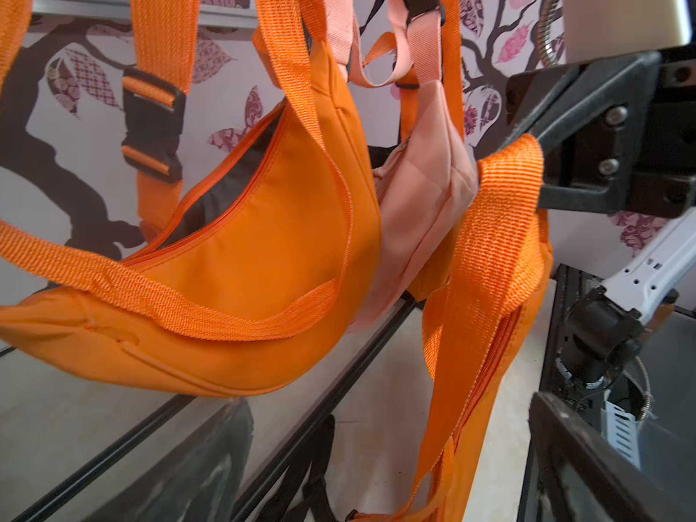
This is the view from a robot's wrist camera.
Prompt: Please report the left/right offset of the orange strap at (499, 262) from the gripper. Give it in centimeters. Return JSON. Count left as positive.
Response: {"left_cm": -3.8}

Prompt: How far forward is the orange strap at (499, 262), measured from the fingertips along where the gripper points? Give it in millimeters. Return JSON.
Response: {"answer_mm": 25}

